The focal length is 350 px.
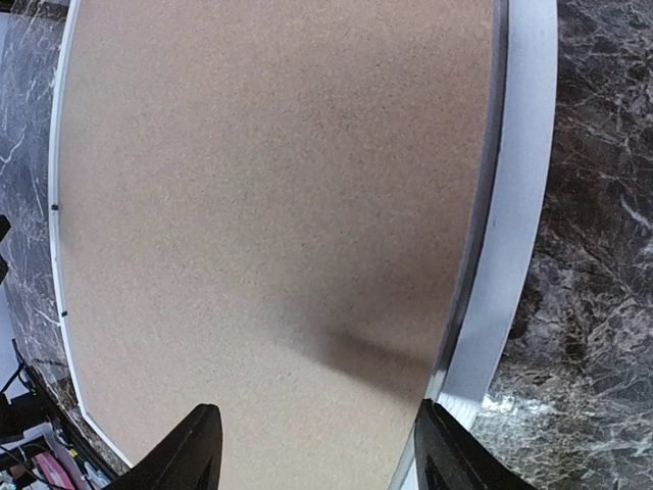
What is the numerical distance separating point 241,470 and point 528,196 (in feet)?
0.678

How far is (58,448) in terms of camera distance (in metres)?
0.519

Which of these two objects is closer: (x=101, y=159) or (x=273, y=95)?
(x=273, y=95)

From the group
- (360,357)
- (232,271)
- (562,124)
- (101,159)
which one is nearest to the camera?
(562,124)

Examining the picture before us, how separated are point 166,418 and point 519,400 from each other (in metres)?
0.218

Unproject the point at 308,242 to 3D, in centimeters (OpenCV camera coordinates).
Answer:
(-0.3, -0.1, 13.0)

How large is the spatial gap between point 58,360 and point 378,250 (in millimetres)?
447

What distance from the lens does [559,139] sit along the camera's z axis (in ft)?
0.287

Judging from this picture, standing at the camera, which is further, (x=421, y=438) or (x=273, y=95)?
(x=273, y=95)

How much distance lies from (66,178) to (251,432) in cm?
23.9

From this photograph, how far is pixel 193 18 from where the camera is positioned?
0.143 metres

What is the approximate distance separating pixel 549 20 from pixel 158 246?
201 mm

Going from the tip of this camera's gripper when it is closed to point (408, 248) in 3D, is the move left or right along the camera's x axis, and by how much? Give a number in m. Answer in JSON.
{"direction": "right", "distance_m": 0.029}

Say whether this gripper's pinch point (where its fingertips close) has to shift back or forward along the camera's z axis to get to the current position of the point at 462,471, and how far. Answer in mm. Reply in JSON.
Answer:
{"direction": "back", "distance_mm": 32}

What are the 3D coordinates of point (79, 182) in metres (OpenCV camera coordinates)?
(-0.181, -0.048, 0.220)

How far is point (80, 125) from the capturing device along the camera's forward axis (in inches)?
8.34

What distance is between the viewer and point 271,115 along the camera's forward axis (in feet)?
0.424

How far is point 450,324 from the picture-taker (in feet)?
0.356

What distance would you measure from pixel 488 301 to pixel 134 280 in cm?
19.3

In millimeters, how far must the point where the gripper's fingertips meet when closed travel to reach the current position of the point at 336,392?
42

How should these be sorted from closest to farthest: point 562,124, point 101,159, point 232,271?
point 562,124
point 232,271
point 101,159

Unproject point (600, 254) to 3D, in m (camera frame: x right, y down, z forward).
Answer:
(0.090, 0.003, 0.086)

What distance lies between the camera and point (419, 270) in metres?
0.111

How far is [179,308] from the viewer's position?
0.176m

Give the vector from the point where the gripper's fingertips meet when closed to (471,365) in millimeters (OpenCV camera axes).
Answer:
(52, -12, 12)

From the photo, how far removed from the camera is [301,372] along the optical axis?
5.56 inches

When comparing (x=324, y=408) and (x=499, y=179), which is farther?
(x=324, y=408)
